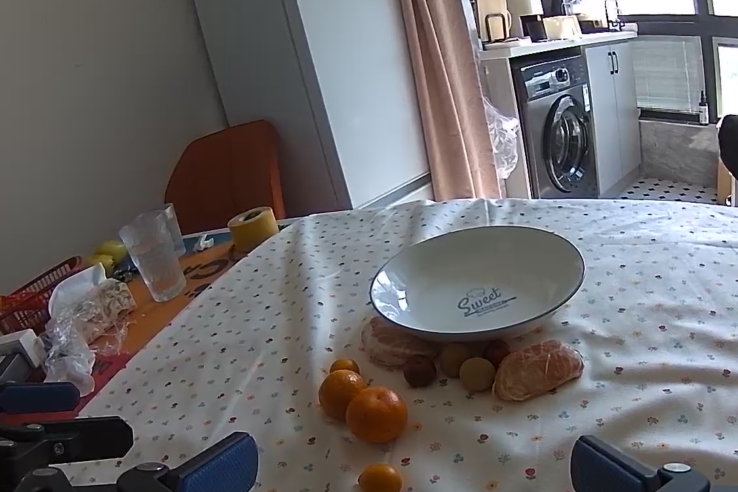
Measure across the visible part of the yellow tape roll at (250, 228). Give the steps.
Real span ≈ 8.1 cm
Edges: (231, 238), (276, 220)
Span in pixels = √((276 − 231)² + (238 − 220)²) = 48 px
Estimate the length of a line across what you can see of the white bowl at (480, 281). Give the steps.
Real span ≈ 20.2 cm
Edges: (370, 295), (584, 272)
Span in pixels = √((584 − 370)² + (295 − 272)²) = 215 px
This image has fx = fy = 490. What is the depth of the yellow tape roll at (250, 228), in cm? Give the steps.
Distance from the camera = focal length × real span ÷ span in pixels = 490 × 8.1 ÷ 48 = 82.7 cm
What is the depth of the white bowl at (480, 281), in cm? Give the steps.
Distance from the camera = focal length × real span ÷ span in pixels = 490 × 20.2 ÷ 215 = 46.0 cm
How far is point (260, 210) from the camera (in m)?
0.797
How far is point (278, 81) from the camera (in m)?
1.206
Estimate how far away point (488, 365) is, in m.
0.374
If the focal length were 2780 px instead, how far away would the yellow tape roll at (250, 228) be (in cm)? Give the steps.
Distance from the camera = focal length × real span ÷ span in pixels = 2780 × 8.1 ÷ 48 = 469.1 cm
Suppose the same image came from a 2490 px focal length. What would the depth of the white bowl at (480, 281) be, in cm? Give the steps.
Distance from the camera = focal length × real span ÷ span in pixels = 2490 × 20.2 ÷ 215 = 233.9 cm
